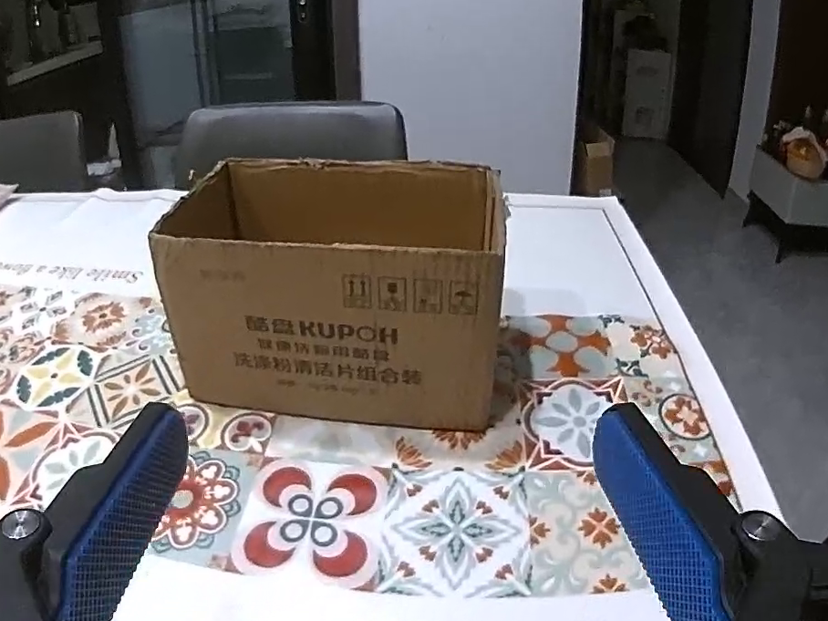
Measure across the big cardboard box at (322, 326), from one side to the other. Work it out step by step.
Physical size ≈ 20.7 cm
Edges: (317, 417), (332, 163)
Apparent size = √((332 − 317)² + (417 − 163)²) = 254 px
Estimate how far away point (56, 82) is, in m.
2.171
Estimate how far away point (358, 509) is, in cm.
33.8
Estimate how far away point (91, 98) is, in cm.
247.2
